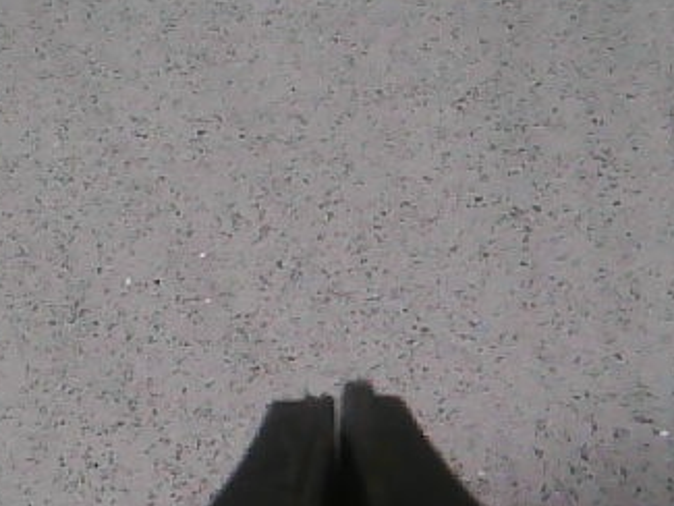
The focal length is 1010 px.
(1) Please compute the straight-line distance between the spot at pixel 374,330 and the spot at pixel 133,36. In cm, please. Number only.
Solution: 22
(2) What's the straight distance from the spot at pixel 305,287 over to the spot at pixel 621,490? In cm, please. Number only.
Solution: 15
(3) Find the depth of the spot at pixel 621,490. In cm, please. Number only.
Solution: 35
